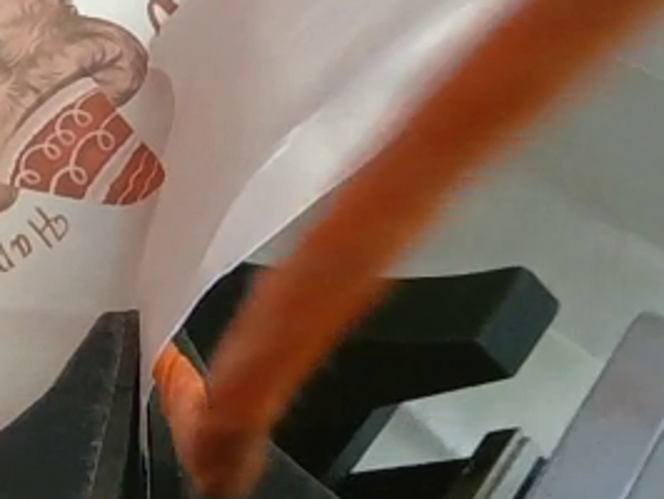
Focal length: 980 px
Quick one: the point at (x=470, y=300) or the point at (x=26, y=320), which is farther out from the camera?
The point at (x=470, y=300)
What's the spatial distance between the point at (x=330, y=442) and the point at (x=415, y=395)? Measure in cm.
3.0 centimetres
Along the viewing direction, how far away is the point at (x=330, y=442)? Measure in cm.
21.9 centimetres
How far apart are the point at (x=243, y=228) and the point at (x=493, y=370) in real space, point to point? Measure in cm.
6.8 centimetres
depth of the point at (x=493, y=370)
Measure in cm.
18.1 centimetres
